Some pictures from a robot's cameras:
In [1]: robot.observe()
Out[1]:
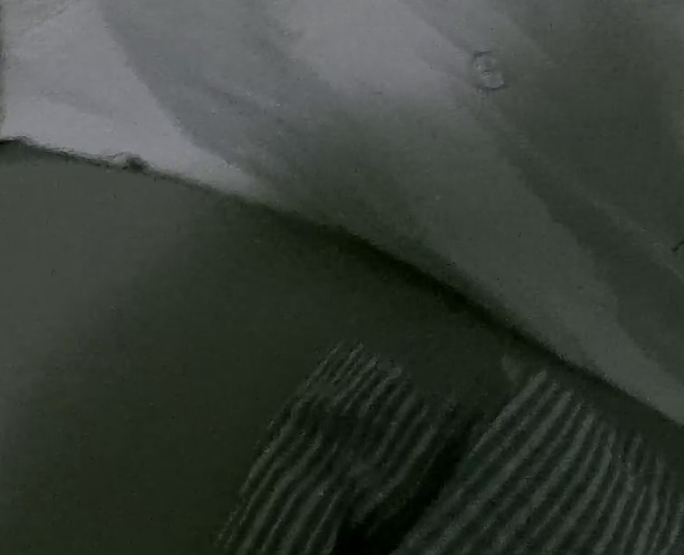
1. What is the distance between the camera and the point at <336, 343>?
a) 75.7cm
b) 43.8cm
b)
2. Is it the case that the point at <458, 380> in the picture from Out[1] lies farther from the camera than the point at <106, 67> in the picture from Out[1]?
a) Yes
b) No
b)
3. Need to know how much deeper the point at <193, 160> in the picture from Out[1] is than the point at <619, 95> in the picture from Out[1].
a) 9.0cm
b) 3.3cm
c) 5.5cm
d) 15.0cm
d)
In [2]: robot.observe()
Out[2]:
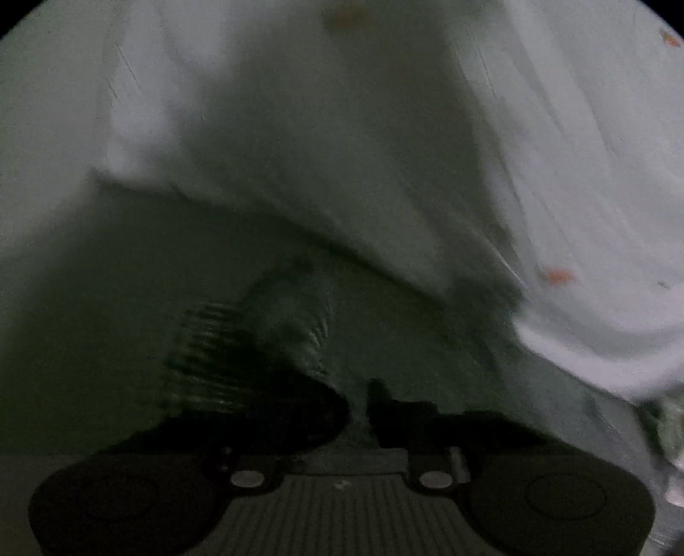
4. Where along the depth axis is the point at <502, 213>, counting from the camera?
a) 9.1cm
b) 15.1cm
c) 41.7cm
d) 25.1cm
c)
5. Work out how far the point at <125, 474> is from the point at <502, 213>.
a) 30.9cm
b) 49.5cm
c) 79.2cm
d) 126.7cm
b)
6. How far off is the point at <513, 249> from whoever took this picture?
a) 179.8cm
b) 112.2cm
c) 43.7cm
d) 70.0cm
c)
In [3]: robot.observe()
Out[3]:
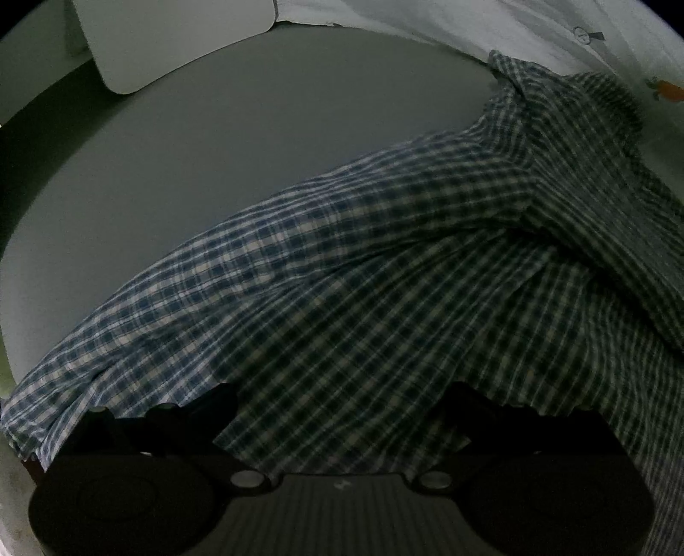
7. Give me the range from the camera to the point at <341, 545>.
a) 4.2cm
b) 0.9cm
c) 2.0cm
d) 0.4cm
a)
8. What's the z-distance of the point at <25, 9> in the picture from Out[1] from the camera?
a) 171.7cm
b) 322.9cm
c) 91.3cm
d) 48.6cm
d)
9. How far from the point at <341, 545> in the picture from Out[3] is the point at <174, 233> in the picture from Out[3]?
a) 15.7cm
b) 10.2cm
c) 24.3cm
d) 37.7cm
c)
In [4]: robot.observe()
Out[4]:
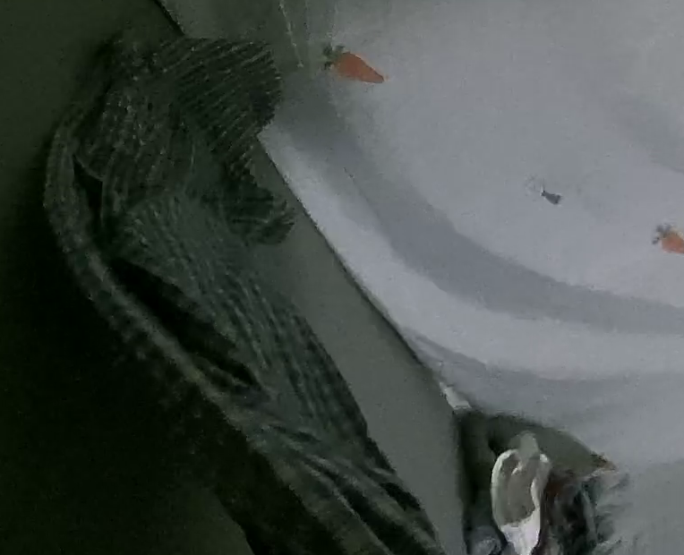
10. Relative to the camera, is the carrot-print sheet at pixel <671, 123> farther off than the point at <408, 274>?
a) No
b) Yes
a)
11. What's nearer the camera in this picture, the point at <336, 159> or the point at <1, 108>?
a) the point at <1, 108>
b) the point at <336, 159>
a)
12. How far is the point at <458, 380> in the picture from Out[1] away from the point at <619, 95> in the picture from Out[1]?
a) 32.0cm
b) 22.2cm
b)
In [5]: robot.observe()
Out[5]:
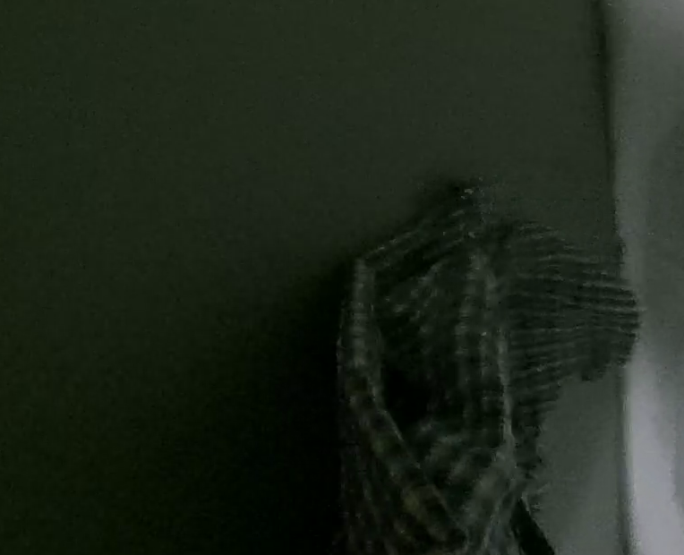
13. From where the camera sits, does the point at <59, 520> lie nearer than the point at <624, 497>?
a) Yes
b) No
a)
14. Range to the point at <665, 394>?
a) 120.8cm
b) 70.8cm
b)
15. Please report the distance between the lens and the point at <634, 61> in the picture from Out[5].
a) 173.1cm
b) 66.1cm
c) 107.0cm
b)
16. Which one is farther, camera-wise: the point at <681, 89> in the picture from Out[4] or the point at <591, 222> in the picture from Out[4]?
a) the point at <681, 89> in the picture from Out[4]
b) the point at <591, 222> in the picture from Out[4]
b)
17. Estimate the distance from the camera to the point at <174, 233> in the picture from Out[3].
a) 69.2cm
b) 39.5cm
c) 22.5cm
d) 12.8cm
c)
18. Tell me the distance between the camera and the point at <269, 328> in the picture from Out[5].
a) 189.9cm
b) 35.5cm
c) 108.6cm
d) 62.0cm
b)
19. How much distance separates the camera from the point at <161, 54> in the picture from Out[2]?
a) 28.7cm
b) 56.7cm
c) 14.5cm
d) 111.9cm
a)
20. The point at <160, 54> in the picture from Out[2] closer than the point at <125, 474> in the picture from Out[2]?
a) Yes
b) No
b)
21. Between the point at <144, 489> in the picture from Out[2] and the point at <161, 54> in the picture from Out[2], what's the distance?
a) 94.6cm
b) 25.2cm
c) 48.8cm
c)
